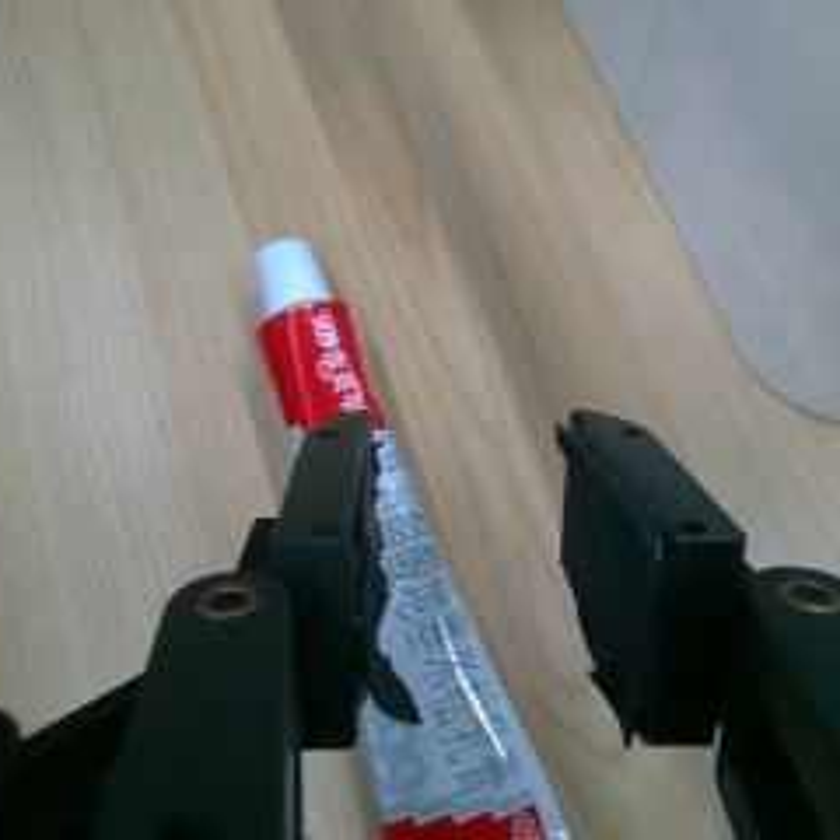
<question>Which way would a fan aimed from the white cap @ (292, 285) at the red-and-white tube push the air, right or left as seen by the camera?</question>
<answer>Right</answer>
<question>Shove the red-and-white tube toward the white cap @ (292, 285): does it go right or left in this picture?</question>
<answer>Left</answer>
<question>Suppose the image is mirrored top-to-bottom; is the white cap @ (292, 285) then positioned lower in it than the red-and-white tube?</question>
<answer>Yes</answer>
